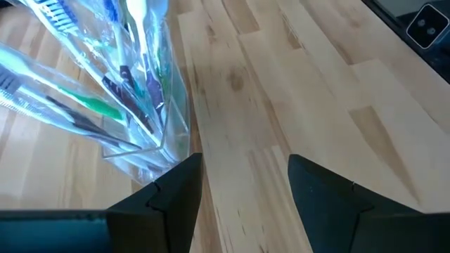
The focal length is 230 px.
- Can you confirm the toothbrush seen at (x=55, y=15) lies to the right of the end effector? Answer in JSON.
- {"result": false}
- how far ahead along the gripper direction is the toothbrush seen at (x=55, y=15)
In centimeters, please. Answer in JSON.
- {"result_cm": 4.7}
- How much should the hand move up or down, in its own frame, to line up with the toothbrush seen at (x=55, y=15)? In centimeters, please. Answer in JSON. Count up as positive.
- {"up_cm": 7.2}
